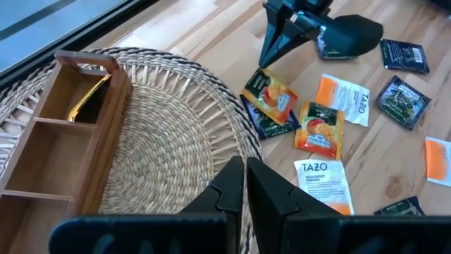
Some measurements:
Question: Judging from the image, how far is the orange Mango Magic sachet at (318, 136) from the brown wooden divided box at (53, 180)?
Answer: 33.6 centimeters

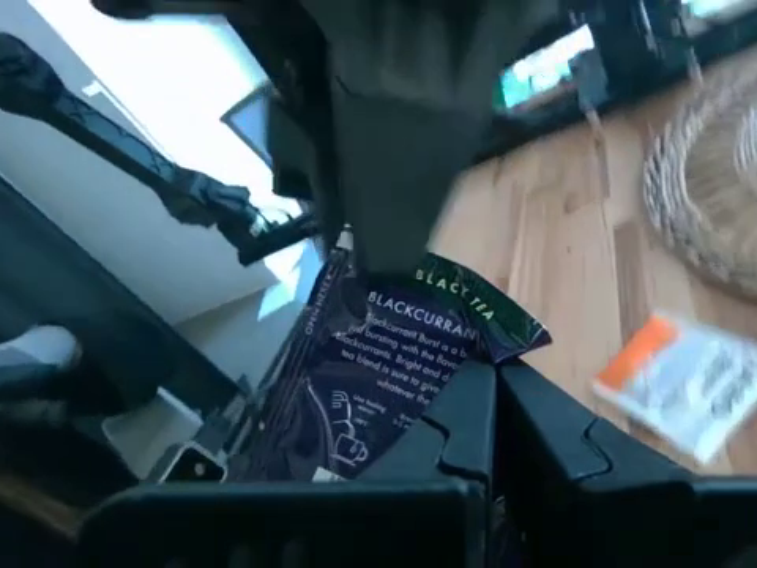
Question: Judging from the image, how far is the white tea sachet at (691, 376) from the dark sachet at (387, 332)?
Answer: 20.8 centimeters

